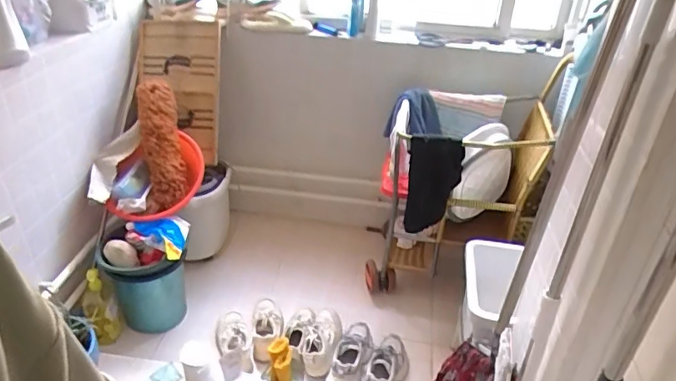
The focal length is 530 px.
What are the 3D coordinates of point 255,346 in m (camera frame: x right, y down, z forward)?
(-0.231, 0.438, 1.488)

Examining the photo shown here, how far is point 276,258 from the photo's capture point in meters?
1.788

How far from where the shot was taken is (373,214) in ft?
5.568

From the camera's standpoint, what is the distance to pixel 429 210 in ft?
4.444

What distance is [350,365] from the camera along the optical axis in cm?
143.2

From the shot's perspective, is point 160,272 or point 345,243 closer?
point 160,272

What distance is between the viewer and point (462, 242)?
57.67 inches

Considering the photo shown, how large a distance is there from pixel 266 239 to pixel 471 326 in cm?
79.9

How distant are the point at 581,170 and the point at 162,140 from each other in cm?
108.9

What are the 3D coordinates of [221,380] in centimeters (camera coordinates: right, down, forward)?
(-28.9, 47.1, 131.4)

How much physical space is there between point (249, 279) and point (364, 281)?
0.425 metres

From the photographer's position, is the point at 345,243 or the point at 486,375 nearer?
the point at 486,375

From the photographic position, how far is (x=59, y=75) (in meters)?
1.551

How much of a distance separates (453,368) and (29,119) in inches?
52.69

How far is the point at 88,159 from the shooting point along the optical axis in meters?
1.521

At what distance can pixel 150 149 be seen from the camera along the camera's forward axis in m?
1.478

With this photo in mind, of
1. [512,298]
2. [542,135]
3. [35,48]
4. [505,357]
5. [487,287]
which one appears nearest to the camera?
[505,357]

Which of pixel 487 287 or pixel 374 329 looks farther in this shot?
pixel 374 329

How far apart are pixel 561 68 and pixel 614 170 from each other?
0.321m

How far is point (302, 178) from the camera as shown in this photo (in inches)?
64.06

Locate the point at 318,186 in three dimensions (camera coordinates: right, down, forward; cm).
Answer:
(-6.0, -1.1, 161.9)

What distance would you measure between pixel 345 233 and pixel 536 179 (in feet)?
2.091

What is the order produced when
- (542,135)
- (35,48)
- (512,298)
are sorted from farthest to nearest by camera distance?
(35,48)
(542,135)
(512,298)
